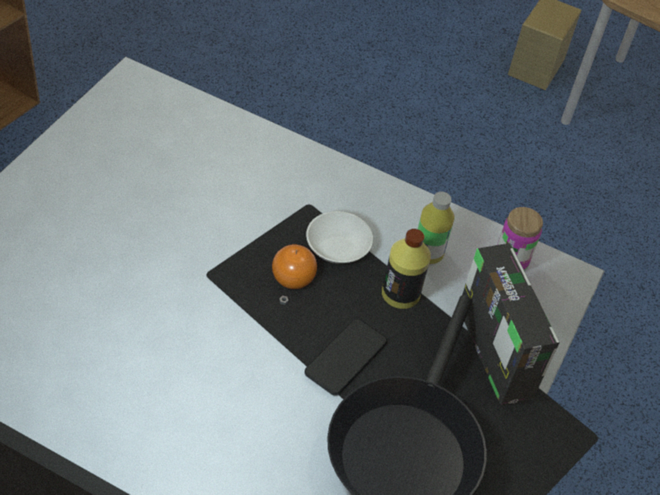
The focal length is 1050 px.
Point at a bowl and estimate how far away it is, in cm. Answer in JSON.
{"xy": [339, 237], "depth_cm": 186.6}
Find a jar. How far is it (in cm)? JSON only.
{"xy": [522, 233], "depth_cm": 177.5}
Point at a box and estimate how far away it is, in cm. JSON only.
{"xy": [508, 324], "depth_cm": 159.8}
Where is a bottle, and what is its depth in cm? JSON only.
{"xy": [437, 225], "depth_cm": 177.6}
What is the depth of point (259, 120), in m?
2.044
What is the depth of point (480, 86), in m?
3.197
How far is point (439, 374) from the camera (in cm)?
164.9
